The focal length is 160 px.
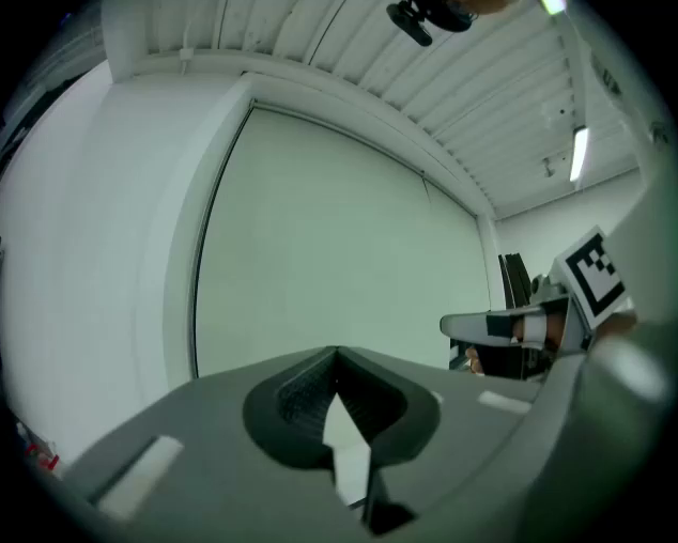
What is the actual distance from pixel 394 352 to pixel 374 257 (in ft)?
1.73

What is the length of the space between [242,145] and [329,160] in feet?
1.67

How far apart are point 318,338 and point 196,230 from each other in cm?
62.1

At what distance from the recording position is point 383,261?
0.89 m

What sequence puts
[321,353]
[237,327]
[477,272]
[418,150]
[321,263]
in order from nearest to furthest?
[321,353] < [237,327] < [321,263] < [418,150] < [477,272]

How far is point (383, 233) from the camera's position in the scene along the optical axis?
936mm

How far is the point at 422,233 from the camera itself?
1.16m

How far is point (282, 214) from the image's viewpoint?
666mm

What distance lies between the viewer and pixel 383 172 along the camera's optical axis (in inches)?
43.72

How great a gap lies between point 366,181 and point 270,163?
2.010 ft

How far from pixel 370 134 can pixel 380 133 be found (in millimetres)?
81

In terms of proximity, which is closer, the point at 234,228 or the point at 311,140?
the point at 234,228

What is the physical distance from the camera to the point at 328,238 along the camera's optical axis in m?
0.75

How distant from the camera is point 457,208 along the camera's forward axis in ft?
5.81

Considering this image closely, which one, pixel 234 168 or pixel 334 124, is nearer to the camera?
pixel 234 168

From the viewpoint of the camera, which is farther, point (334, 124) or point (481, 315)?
point (334, 124)

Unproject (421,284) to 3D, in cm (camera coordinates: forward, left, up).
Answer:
(101.5, -55.8, -9.1)

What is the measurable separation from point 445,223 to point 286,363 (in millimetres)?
1829

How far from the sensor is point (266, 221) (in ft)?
2.05

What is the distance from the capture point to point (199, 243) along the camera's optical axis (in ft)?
1.57

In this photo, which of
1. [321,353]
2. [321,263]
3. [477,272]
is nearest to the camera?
[321,353]

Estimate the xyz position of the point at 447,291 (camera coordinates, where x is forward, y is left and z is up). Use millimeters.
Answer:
(1172, -888, -163)

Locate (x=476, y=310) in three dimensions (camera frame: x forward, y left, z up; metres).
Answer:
(1.448, -1.523, -0.436)
